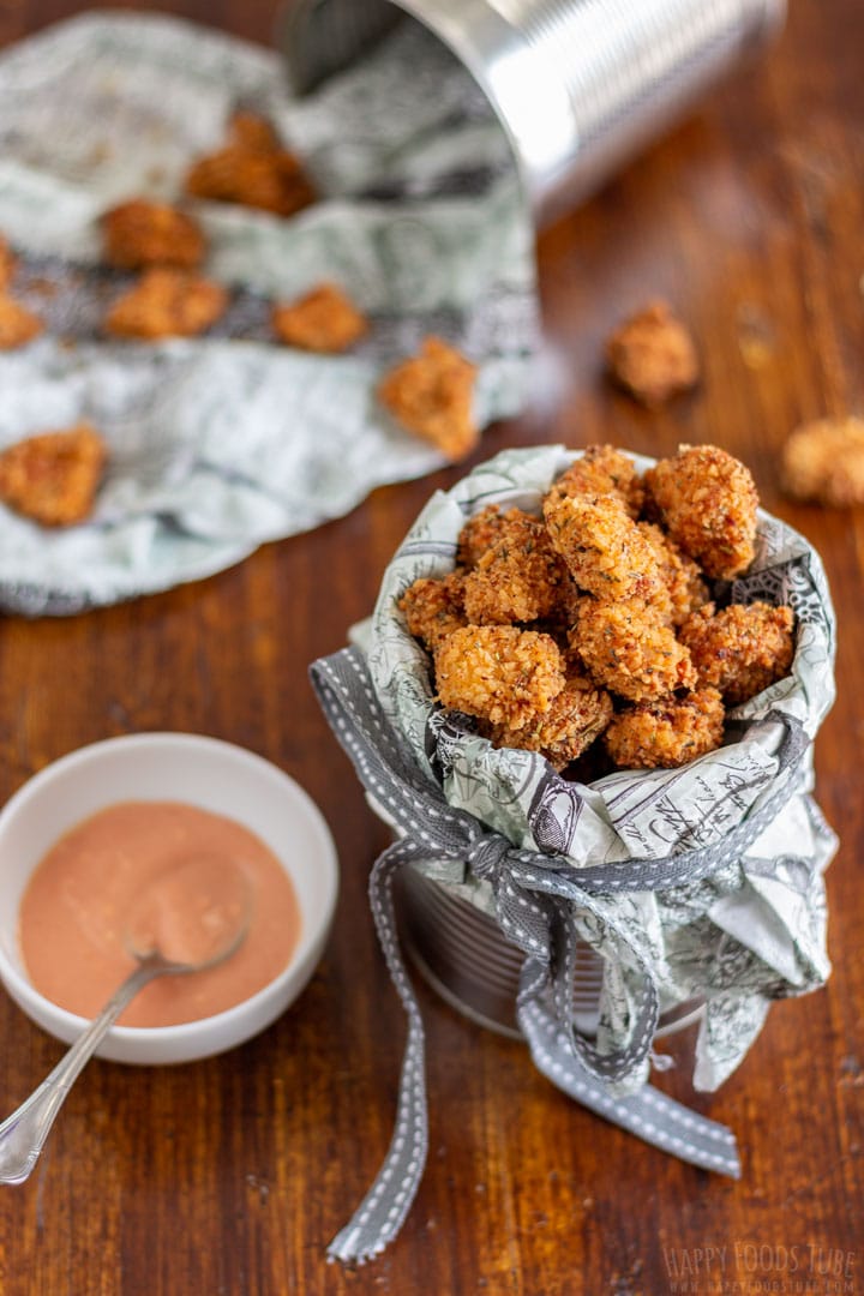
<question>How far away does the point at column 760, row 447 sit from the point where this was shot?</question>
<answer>approximately 26.3 in</answer>
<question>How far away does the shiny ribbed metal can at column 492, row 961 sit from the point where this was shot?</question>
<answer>approximately 20.4 in</answer>
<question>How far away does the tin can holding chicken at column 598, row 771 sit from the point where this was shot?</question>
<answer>approximately 18.9 in</answer>
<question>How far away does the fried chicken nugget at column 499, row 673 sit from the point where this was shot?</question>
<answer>approximately 17.8 in</answer>
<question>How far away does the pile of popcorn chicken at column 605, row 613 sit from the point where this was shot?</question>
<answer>approximately 17.9 in</answer>
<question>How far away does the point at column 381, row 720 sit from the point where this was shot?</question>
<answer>approximately 19.2 in</answer>
